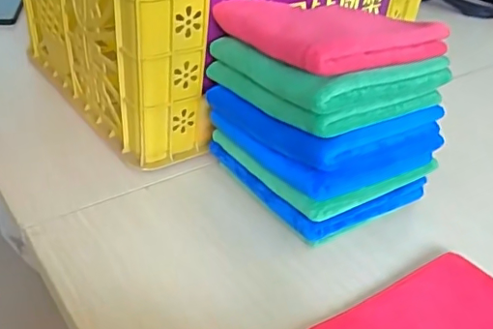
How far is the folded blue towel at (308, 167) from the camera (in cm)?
56.8
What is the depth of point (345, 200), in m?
0.561
